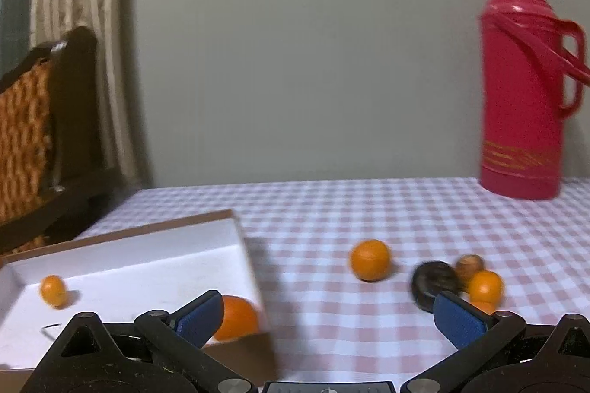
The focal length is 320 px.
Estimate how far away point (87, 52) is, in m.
0.481
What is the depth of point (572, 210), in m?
0.380
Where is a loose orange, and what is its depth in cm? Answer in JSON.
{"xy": [371, 261], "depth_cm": 27.3}
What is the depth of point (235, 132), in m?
0.604
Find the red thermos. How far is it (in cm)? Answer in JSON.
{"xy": [524, 90], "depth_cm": 37.9}
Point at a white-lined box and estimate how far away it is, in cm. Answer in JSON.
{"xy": [135, 280], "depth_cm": 29.2}
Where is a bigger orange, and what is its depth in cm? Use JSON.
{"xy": [239, 317], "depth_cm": 20.1}
